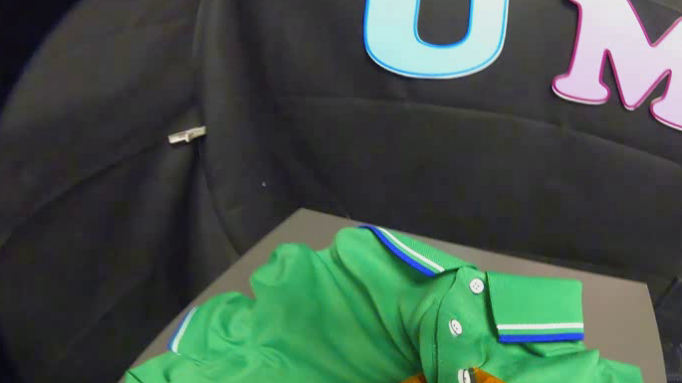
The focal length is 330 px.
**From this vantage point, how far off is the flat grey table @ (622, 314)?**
17.9 cm

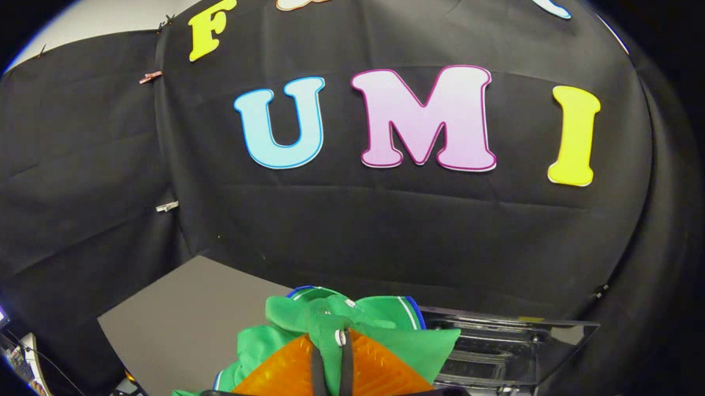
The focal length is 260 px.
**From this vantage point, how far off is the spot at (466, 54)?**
54.1 cm

